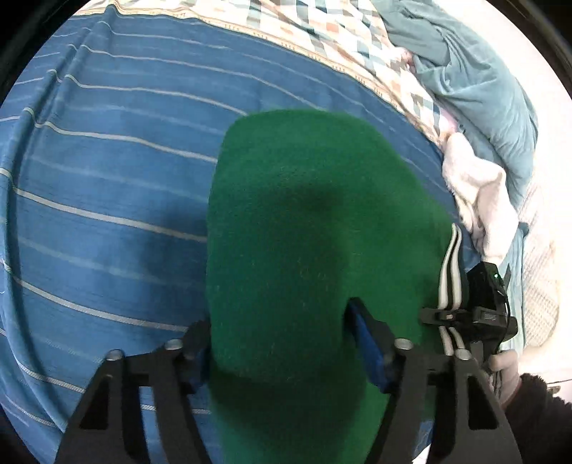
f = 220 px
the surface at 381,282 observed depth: 4.9 inches.
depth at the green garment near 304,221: 3.7 inches.
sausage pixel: Not in the image.
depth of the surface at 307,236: 3.7 inches.
